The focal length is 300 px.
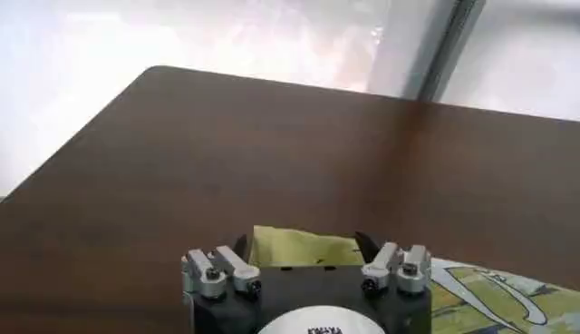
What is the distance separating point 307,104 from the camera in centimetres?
45.4

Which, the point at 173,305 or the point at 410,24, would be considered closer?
the point at 173,305

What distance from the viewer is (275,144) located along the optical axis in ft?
1.196

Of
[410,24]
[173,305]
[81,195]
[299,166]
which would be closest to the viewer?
[173,305]

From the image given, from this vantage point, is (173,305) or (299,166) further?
(299,166)

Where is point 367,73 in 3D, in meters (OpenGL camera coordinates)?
(0.175, 0.205, -0.656)

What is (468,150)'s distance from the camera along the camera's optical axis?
0.398m

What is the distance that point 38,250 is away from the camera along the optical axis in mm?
226

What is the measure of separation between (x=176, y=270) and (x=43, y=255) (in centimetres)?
10.0

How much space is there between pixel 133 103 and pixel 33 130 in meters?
0.576

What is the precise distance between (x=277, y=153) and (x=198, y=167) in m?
0.090

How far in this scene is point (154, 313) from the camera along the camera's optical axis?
19.9 cm

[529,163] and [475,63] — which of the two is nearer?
[529,163]

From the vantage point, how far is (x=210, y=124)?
1.261ft

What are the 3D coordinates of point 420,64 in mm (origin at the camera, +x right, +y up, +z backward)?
(287, 221, -643)

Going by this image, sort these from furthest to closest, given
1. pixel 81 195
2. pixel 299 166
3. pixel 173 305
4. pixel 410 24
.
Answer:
1. pixel 410 24
2. pixel 299 166
3. pixel 81 195
4. pixel 173 305

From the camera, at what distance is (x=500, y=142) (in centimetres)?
42.3

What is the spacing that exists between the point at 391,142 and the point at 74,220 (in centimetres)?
35.8

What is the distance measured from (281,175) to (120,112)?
0.765 feet

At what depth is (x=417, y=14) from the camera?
0.580 meters

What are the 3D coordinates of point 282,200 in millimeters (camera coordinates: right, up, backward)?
(-6, -32, -293)

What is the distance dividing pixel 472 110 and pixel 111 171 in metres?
0.534

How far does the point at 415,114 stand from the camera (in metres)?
0.465
